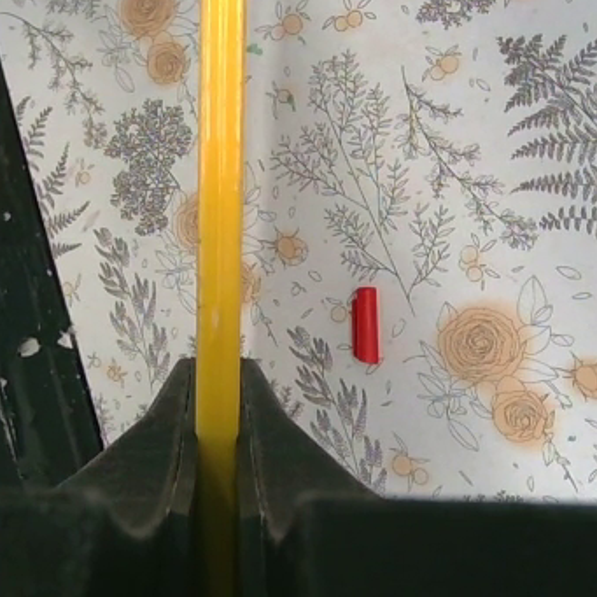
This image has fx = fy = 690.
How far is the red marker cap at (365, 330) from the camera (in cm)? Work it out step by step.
Real size: about 4.0 cm
Edges: (365, 287), (365, 361)
Size in pixels = 361 - 287 = 74 px
Depth = focal length * real size / size in pixels = 690 * 4.0 / 74 = 37.3 cm
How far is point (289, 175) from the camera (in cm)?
40.1
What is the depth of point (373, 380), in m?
0.381
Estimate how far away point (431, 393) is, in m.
0.370
